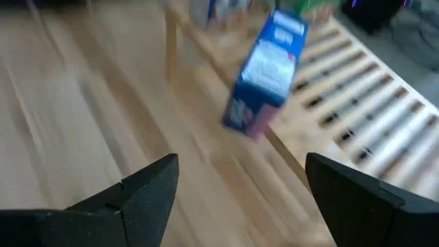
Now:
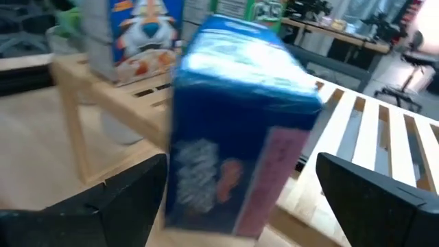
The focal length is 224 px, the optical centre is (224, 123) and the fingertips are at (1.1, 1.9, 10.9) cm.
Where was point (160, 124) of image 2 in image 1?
[227, 70]
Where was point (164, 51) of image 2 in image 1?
[241, 14]
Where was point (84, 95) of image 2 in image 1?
[185, 34]
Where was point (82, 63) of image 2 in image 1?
[187, 13]
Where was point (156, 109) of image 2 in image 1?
[227, 58]
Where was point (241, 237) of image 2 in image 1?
[248, 136]
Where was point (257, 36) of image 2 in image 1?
[288, 48]
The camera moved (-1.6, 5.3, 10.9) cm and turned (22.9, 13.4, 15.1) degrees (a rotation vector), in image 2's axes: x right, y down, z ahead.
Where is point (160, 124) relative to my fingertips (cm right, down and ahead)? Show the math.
Match in image 1: (227, 70)
Lens distortion: small
Without the rotation = (227, 70) rotated by (-22.9, -13.4, -15.1) degrees = (172, 168)
Shift in y = 168 - 124 = 44 px
Pixels from centre = 168 - 123 = 45 px
Depth = (focal length * move down - pixels from centre * move ahead) / shift = (224 * 5.3 - 45 * 10.9) / 44 = (1187.2 - 490.5) / 44 = 696.7 / 44 = 15.8 cm
Right of the camera = (x - centre x) * depth / focal length = (160 - 224) * 15.8 / 224 = -4.5 cm
Down from the camera = (y - centre y) * depth / focal length = (124 - 123) * 15.8 / 224 = 0.1 cm
Offset = (right, down, depth) - fingertips = (-4.5, 0.1, 15.8) - (1.1, 1.9, 10.9) = (-5.6, -1.8, 4.9) cm
Would the fingertips close on that exact spot? no
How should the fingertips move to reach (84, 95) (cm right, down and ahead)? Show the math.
Match in image 1: (185, 34)
Lens distortion: small
Without the rotation = (185, 34) rotated by (-22.9, -13.4, -15.1) degrees = (121, 144)
Shift in y = 144 - 95 = 49 px
Pixels from centre = 144 - 123 = 21 px
Depth = (focal length * move down - pixels from centre * move ahead) / shift = (224 * 5.3 - 21 * 10.9) / 49 = (1187.2 - 228.9) / 49 = 958.3 / 49 = 19.6 cm
Right of the camera = (x - centre x) * depth / focal length = (84 - 224) * 19.6 / 224 = -12.2 cm
Down from the camera = (y - centre y) * depth / focal length = (95 - 123) * 19.6 / 224 = -2.5 cm
Offset = (right, down, depth) - fingertips = (-12.2, -2.5, 19.6) - (1.1, 1.9, 10.9) = (-13.3, -4.4, 8.7) cm
Would the fingertips close on that exact spot? no
